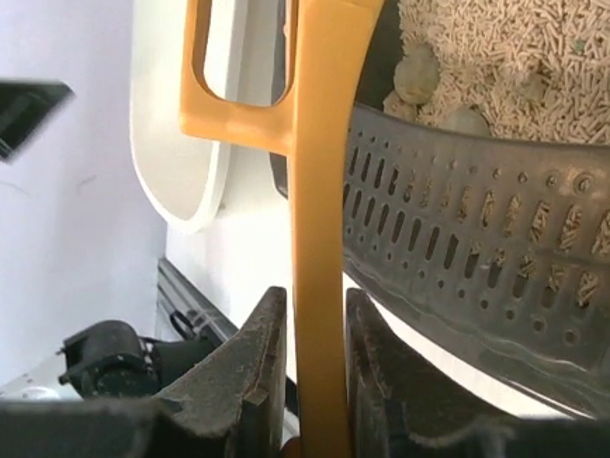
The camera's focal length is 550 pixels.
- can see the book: no
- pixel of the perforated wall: (531, 236)
